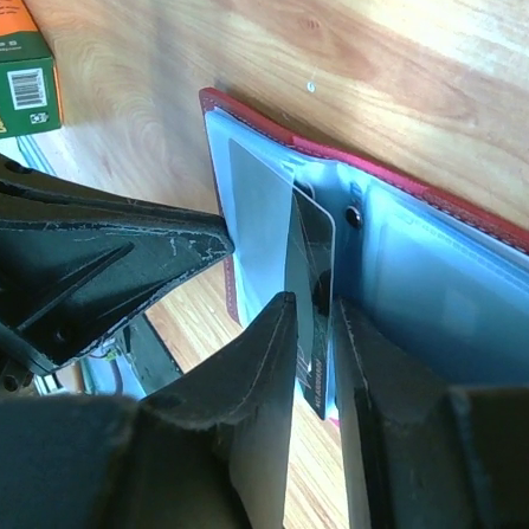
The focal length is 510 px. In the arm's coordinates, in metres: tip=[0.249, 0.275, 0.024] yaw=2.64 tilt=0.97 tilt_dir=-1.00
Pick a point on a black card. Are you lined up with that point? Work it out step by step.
Black card: at (311, 257)
Spot straight below the gripper: (310, 299)
Error right in the image ≈ 0.001 m
Error up in the image ≈ 0.014 m
Image right, in the arm's axes = (cos(yaw), sin(yaw)) = (cos(2.64), sin(2.64)) = (-0.877, 0.481)
Image up, in the arm's axes = (-sin(yaw), cos(yaw)) = (-0.481, -0.877)
Move = error right * image right + error up * image up = 0.001 * (-0.877, 0.481) + 0.014 * (-0.481, -0.877) = (-0.008, -0.012) m
Goal = tip + move = (0.249, 0.275) + (-0.008, -0.012) = (0.241, 0.263) m
Length of the move = sqrt((-0.008)^2 + (-0.012)^2) = 0.014 m
Lined up (within 0.02 m)? 0.014 < 0.02, so yes
